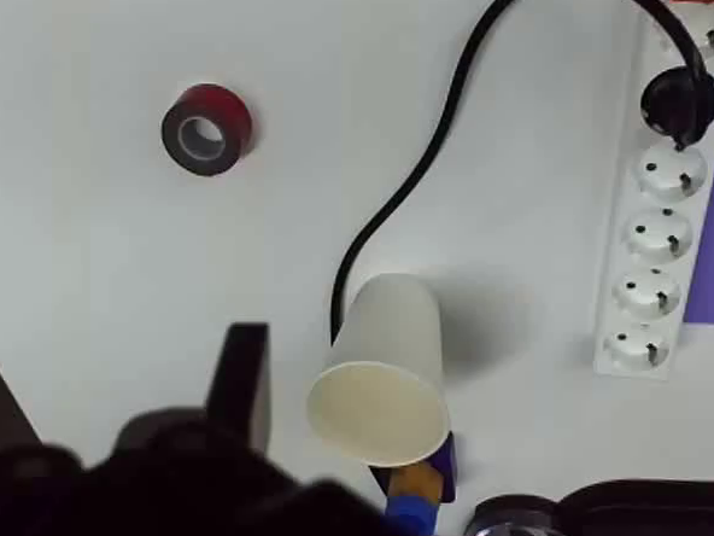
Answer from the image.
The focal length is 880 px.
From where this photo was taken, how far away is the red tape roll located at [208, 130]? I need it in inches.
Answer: 21.3
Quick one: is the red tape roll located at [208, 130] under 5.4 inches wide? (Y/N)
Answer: Y
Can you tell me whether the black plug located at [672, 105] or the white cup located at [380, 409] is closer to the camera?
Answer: black plug
